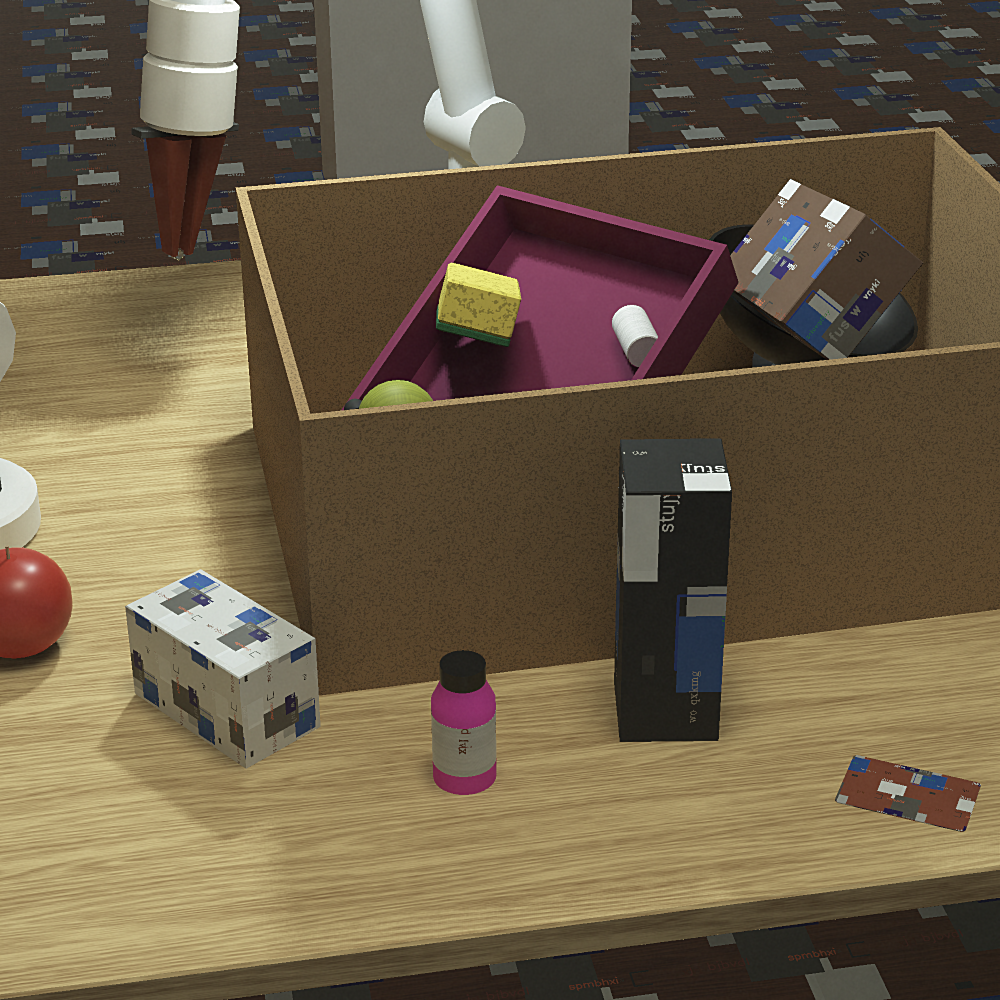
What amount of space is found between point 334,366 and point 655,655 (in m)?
0.516

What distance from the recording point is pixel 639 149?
178.22 inches

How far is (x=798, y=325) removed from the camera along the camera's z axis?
1.592 m

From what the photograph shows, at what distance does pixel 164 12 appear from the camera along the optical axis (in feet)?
5.767

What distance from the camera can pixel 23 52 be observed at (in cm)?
506.2

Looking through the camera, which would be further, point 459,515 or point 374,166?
point 374,166

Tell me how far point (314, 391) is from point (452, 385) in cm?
20.4

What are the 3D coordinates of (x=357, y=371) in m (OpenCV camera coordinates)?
(-0.121, -0.109, 1.871)

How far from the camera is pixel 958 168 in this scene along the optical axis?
182.9 centimetres

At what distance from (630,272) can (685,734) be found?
0.405 meters

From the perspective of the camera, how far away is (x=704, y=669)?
147.0 cm

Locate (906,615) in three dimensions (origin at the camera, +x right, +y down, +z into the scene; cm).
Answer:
(29.9, 8.5, 162.2)

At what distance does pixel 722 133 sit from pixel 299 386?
325.3 cm

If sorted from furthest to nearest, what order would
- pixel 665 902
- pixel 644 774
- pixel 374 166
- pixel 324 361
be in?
pixel 374 166, pixel 324 361, pixel 644 774, pixel 665 902

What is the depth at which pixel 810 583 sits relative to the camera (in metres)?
1.589

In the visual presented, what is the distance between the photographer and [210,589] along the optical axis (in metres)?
1.530

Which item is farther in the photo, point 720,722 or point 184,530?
point 184,530

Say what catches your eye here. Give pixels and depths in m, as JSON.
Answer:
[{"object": "card", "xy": [908, 793], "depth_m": 1.449}]
